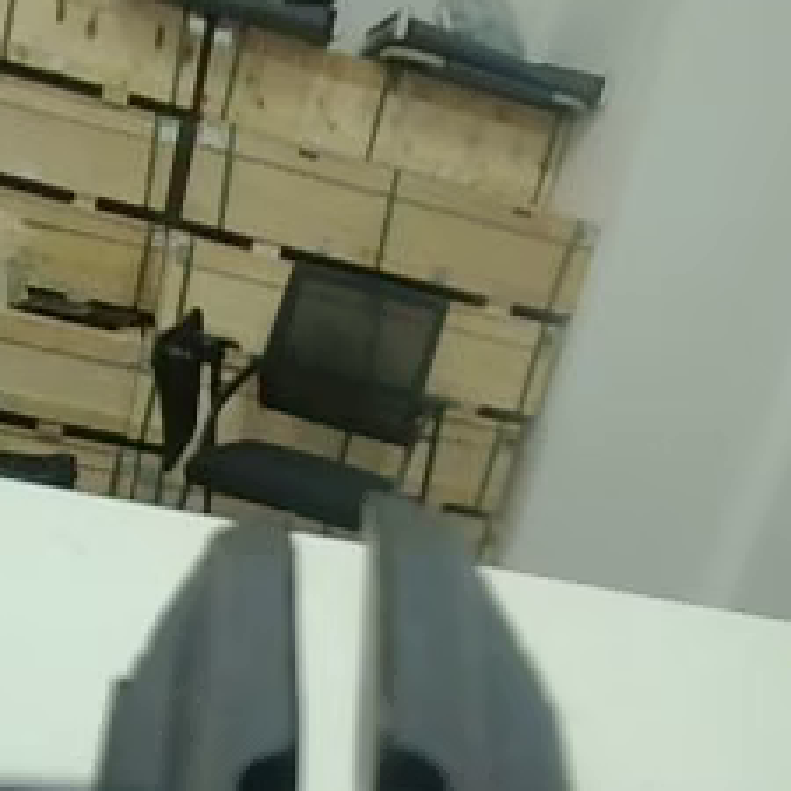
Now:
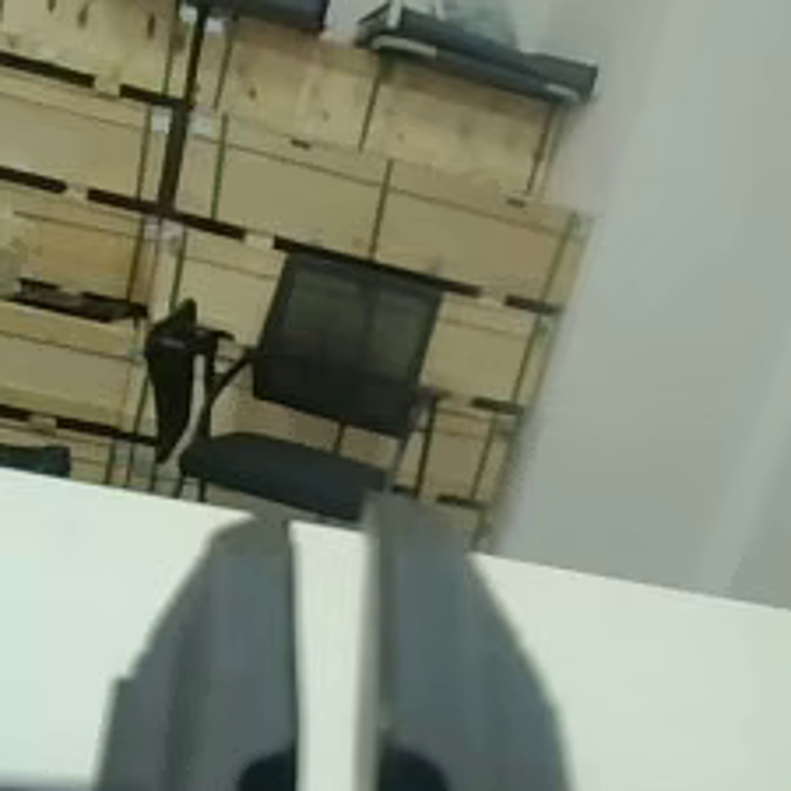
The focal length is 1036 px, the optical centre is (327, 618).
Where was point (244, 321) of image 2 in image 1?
[250, 330]
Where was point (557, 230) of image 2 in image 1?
[563, 239]
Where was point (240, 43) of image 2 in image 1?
[248, 54]
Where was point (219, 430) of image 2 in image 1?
[225, 438]
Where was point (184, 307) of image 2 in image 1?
[191, 316]
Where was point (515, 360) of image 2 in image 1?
[520, 369]
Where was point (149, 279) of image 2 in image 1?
[156, 288]
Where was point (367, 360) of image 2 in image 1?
[373, 369]
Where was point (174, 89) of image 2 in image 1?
[181, 99]
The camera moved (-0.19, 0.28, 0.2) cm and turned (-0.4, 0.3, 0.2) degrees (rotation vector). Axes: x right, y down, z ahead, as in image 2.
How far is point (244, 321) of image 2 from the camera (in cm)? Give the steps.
Same point in image 1: (250, 330)
Lens distortion: small
Corrected for the turn = (250, 330) rotated by (0.4, -0.3, -0.2) degrees = (243, 322)
Parallax in x = 243 − 244 = -1 px, too small to triangulate
Depth by eye ≈ 250.7 cm
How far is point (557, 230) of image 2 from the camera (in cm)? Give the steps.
Same point in image 1: (563, 239)
Lens distortion: small
Corrected for the turn = (563, 239) rotated by (0.4, -0.3, -0.2) degrees = (557, 230)
Parallax in x = 557 − 557 = 0 px, too small to triangulate
Depth by eye ≈ 246.5 cm
